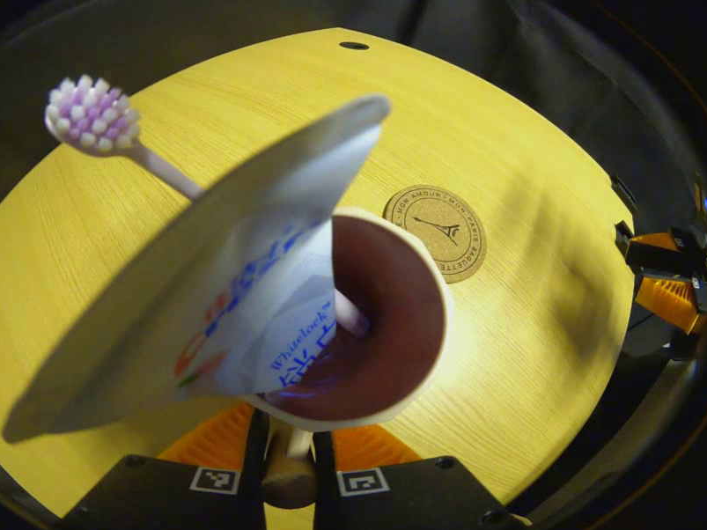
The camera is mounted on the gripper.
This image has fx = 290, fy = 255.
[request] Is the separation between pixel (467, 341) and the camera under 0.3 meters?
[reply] Yes
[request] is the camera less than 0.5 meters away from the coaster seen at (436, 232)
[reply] Yes
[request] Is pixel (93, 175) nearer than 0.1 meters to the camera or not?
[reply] No
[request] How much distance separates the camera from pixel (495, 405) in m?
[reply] 0.172 meters
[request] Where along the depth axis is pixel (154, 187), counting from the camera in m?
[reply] 0.183 meters
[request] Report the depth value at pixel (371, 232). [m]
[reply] 0.095 meters
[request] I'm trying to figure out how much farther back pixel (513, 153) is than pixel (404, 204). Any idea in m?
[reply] 0.072 meters
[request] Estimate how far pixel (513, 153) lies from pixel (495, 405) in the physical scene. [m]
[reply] 0.314 meters
